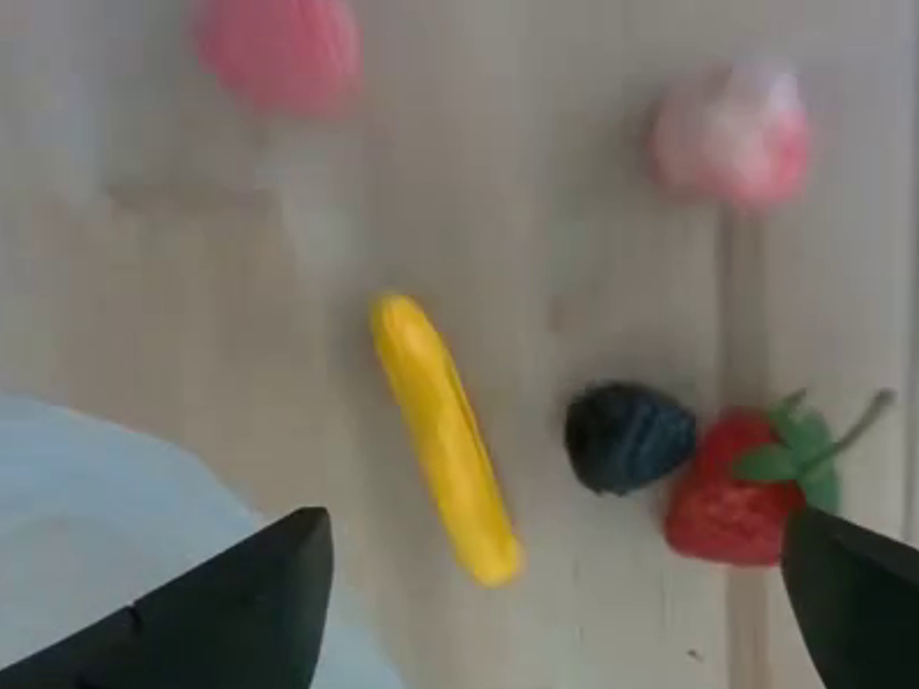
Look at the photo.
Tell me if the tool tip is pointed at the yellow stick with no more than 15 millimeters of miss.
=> nope
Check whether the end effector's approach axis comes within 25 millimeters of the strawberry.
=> nope
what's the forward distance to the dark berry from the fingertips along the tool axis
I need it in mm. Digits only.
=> 51
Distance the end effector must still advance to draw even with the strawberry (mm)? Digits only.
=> 50
